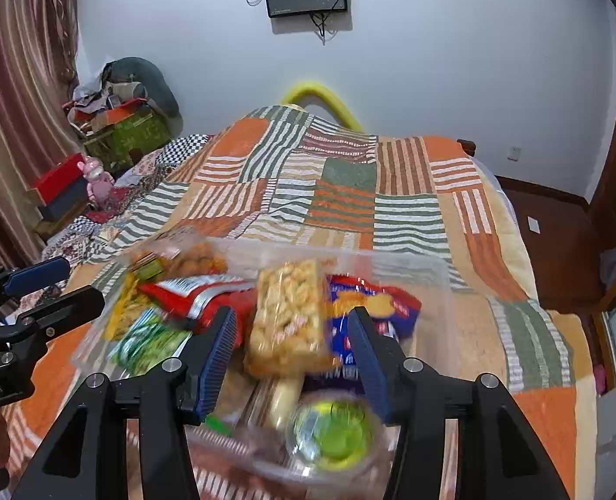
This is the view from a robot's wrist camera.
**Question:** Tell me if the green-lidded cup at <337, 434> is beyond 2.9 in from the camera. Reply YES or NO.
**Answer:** YES

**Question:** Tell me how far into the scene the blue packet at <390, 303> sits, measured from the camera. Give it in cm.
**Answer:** The camera is 18.0 cm from the blue packet at <390, 303>.

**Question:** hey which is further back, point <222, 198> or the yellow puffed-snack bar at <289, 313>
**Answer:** The more distant is point <222, 198>.

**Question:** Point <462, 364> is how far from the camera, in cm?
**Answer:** Close to 18.1 cm.

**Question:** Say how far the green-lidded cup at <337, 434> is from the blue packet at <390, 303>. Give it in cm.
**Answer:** They're about 9.4 cm apart.

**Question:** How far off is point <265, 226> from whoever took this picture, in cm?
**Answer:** Estimated at 42.4 cm.

